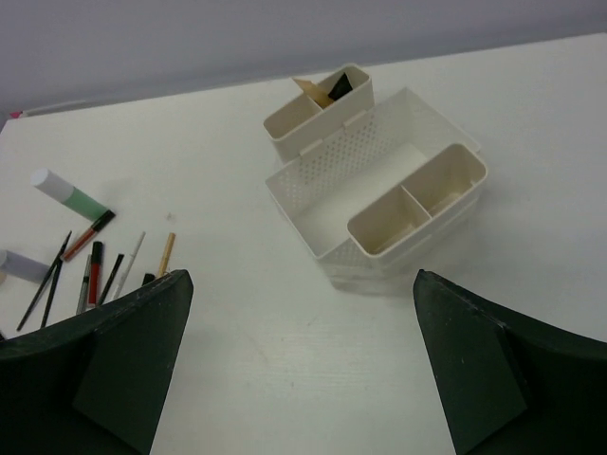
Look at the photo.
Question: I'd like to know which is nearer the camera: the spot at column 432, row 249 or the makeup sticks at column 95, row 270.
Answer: The spot at column 432, row 249

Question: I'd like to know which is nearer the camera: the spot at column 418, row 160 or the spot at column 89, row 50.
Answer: The spot at column 418, row 160

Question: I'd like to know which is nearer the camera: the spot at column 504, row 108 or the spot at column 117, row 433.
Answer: The spot at column 117, row 433

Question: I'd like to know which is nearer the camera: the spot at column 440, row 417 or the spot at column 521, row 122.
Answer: The spot at column 440, row 417

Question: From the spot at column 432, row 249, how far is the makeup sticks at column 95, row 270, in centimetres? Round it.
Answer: 47cm

